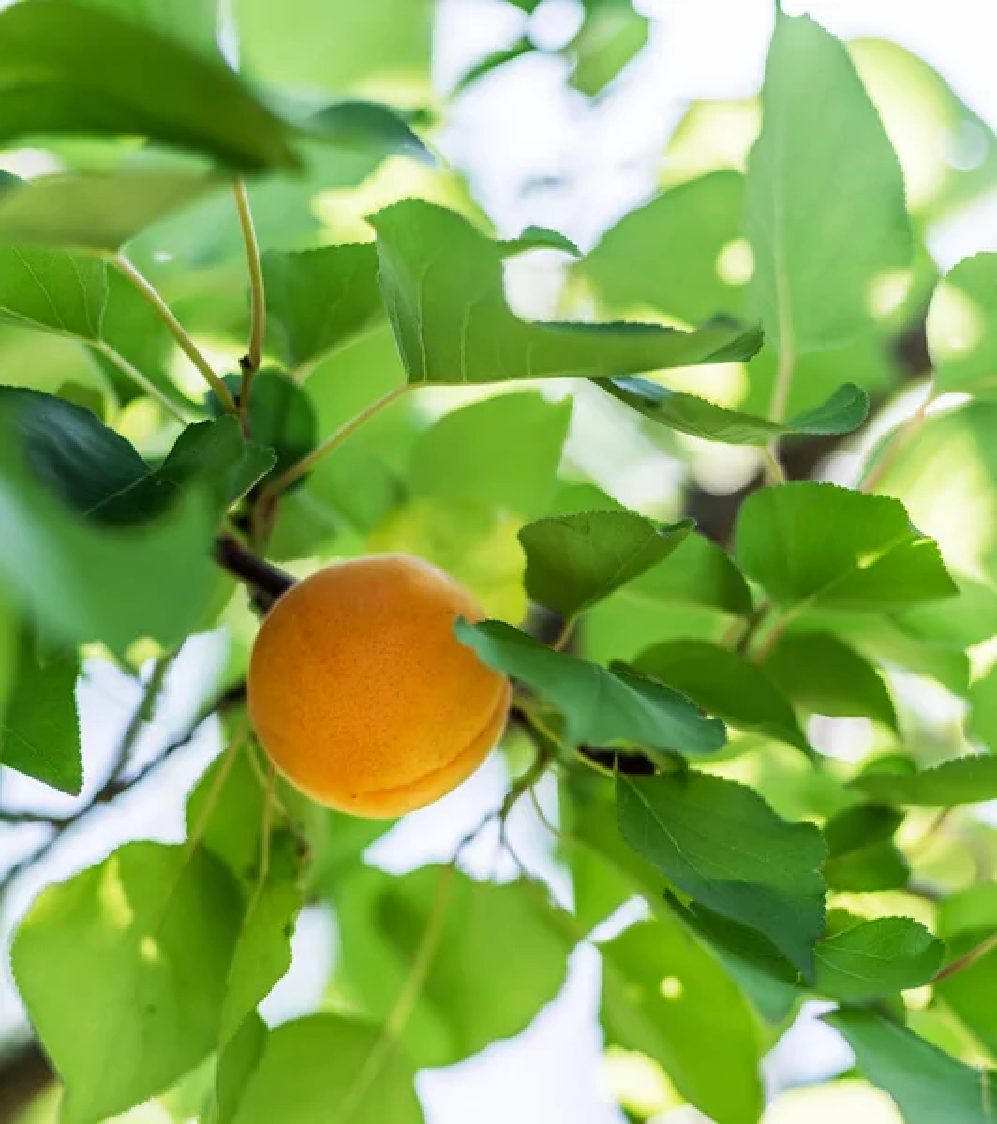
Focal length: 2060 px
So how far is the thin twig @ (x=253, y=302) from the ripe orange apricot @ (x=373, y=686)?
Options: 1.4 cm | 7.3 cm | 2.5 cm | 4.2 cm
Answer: 7.3 cm
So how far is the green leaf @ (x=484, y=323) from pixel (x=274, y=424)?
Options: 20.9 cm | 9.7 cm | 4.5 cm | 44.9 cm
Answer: 9.7 cm
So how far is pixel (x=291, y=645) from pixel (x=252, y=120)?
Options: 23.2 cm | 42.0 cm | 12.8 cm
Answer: 12.8 cm
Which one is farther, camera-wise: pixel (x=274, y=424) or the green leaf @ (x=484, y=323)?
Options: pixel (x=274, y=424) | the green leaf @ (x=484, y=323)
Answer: pixel (x=274, y=424)
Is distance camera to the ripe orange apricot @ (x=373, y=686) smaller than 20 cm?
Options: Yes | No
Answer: No
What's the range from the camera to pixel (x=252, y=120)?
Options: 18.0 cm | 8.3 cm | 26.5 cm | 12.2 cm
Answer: 26.5 cm
